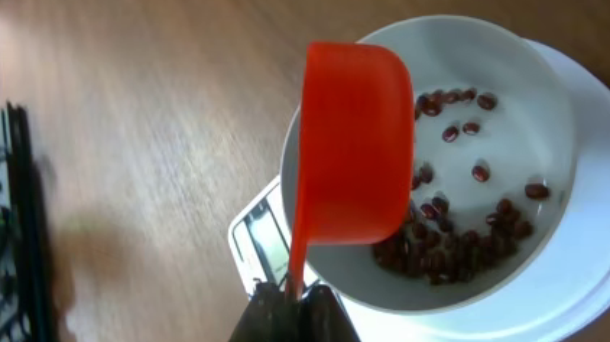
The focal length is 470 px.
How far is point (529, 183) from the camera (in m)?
0.192
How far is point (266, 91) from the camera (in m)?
0.362
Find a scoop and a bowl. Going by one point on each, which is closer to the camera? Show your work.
Scoop: at (356, 103), depth: about 10.3 cm
Bowl: at (458, 51), depth: about 20.3 cm
Compare the depths: 10.3 < 20.3
Closer to the camera: scoop
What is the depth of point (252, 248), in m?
0.300
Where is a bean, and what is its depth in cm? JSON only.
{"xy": [535, 189], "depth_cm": 18.9}
